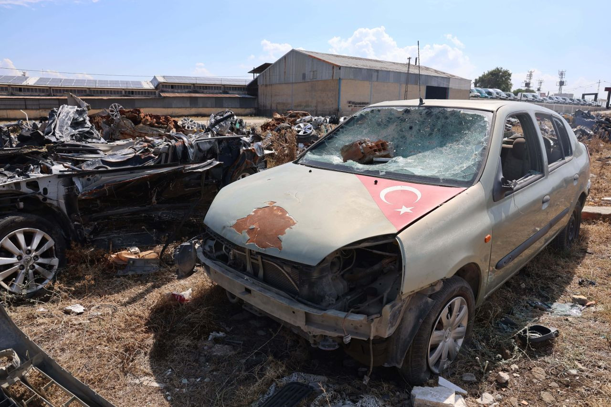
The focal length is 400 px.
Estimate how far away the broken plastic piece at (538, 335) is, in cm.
310.2
